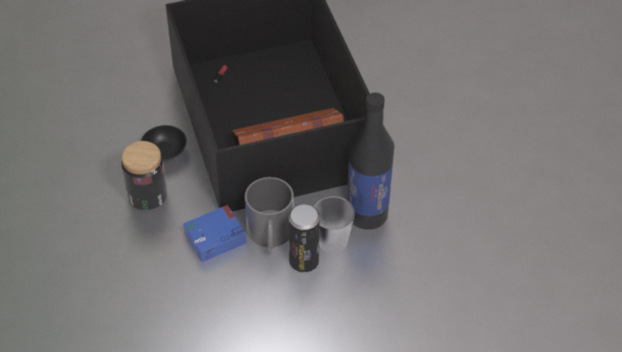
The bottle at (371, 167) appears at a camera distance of 1.92 m.
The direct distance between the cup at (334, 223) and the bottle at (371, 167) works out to 0.16 m.
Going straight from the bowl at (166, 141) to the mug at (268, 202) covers 0.26 m.
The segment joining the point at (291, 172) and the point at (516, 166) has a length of 0.44 m.
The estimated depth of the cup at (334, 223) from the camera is 2.04 m.
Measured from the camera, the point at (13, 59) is 2.33 m away.
